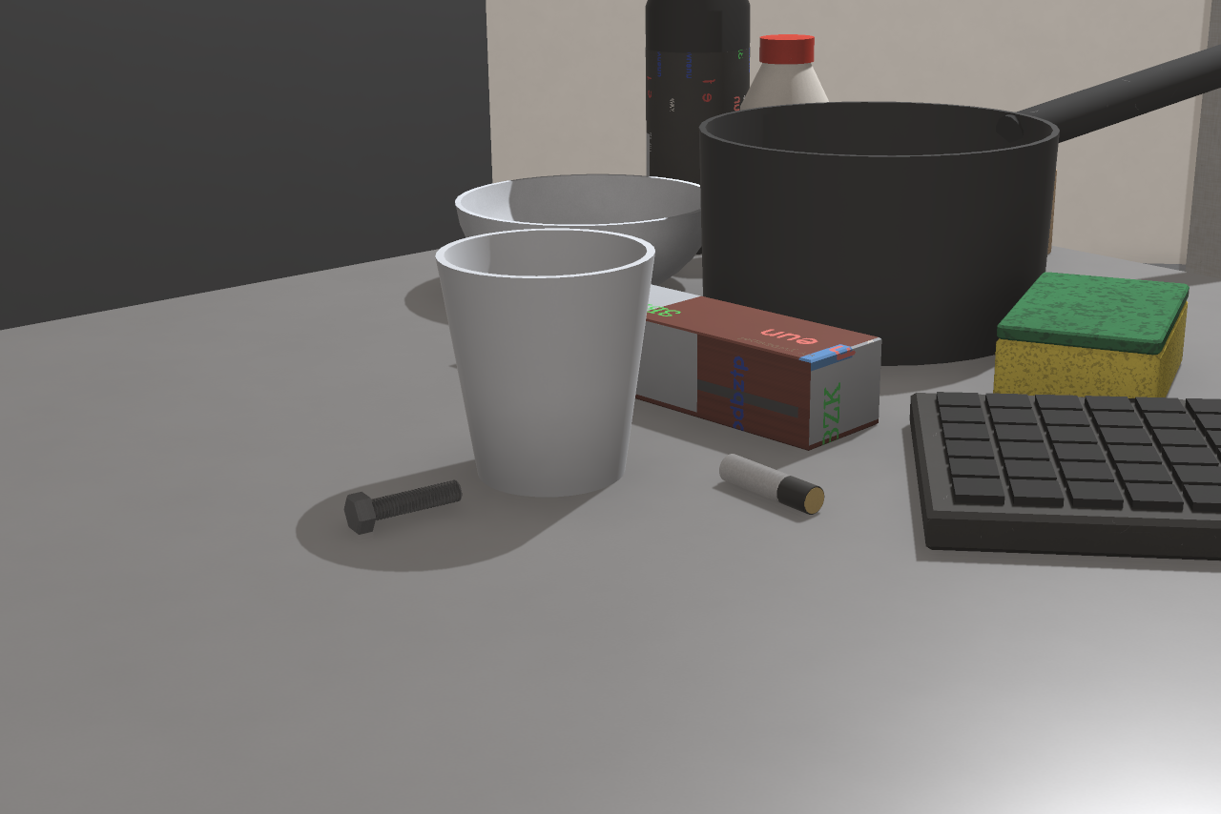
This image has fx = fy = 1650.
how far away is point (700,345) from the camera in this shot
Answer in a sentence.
The camera is 664mm from point (700,345).
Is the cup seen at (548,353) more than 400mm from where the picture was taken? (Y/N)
Y.
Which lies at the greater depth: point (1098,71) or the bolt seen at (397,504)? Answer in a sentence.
The more distant is point (1098,71).
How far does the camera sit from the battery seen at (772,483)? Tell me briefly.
Roughly 582mm.
